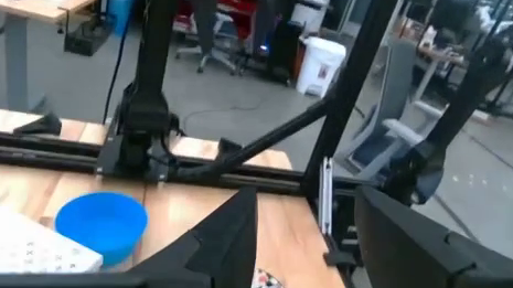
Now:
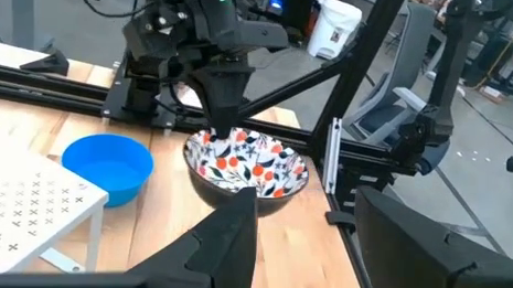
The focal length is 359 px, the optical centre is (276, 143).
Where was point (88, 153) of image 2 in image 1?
[82, 213]
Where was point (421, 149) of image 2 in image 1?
[415, 181]
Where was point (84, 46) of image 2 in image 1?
[76, 102]
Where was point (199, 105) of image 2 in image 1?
[191, 154]
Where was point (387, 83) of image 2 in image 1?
[376, 115]
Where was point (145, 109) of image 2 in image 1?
[137, 163]
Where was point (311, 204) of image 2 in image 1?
[309, 246]
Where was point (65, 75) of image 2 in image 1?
[58, 135]
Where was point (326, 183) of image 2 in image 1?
[321, 224]
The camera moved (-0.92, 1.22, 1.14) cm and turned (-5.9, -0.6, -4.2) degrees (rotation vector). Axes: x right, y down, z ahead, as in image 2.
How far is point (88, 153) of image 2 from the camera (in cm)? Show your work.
In image 1: (82, 213)
Lens distortion: small
With the camera's turn undone = (82, 213) rotated by (5.9, 0.6, 4.2) degrees = (86, 161)
Disparity in y = 161 - 153 = 8 px, too small to triangulate
Depth by eye ≈ 52.5 cm
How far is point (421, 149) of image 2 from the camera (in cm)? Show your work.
In image 1: (415, 181)
Lens distortion: small
With the camera's turn undone = (415, 181) rotated by (5.9, 0.6, 4.2) degrees = (417, 154)
Disparity in y = 154 - 149 = 5 px, too small to triangulate
Depth by eye ≈ 83.6 cm
